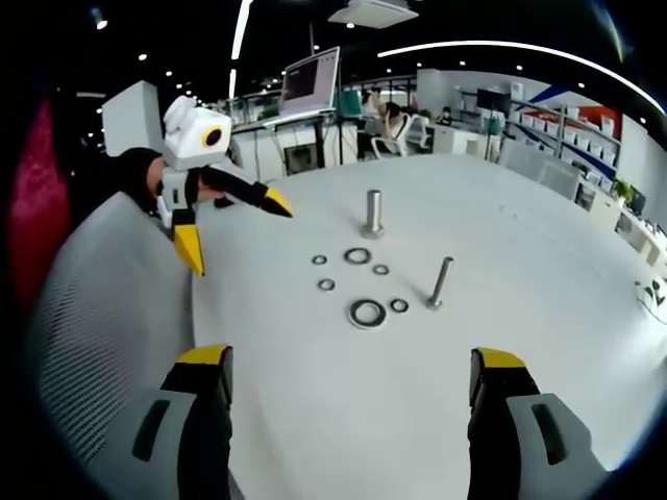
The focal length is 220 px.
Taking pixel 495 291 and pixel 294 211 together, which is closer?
pixel 495 291

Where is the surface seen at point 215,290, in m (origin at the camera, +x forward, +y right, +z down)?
(0.236, -0.151, 0.043)

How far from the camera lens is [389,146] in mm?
2070

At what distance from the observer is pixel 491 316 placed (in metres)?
0.19

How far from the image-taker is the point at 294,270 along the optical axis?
0.26 m

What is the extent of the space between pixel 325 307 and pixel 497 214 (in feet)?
1.33

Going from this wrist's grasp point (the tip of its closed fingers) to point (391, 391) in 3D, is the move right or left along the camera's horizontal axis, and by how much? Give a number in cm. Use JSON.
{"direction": "right", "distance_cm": 3.5}

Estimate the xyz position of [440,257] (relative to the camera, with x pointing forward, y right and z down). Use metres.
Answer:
(0.269, 0.130, 0.004)

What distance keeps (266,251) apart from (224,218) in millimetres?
174

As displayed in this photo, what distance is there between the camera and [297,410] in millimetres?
132

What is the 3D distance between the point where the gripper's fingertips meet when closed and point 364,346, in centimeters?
5.7

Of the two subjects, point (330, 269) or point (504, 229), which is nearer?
point (330, 269)

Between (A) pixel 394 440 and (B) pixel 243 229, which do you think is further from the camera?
(B) pixel 243 229

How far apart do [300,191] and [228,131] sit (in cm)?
28.0

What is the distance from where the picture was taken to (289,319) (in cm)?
20.3

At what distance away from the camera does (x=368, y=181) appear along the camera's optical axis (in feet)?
1.68

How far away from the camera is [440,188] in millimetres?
483

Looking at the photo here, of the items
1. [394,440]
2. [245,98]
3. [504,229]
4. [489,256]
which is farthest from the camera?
[245,98]

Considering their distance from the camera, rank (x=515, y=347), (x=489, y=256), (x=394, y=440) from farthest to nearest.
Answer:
(x=489, y=256) → (x=515, y=347) → (x=394, y=440)

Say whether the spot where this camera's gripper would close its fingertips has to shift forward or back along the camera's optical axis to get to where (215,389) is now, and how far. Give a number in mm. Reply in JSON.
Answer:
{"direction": "back", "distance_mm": 69}

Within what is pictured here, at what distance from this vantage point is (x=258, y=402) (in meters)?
0.14

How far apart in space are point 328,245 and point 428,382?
8.30 inches

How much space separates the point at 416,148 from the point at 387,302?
3199mm

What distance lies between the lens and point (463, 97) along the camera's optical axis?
2657mm

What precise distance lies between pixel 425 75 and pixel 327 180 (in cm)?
432.7

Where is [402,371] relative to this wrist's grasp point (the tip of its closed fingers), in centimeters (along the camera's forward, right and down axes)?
(2.9, 4.6, 3.2)

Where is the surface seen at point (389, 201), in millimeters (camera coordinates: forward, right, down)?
(414, 95, -103)
